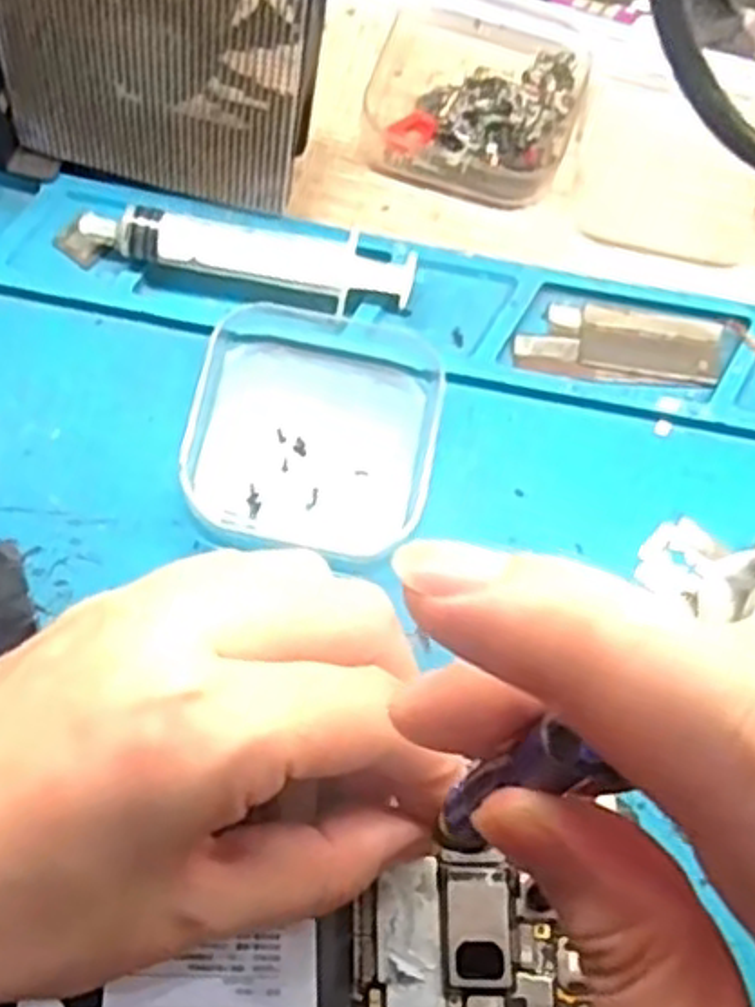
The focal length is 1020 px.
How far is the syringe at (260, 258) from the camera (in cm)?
28.3
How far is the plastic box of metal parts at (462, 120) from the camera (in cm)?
31.2
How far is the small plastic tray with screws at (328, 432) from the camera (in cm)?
27.2
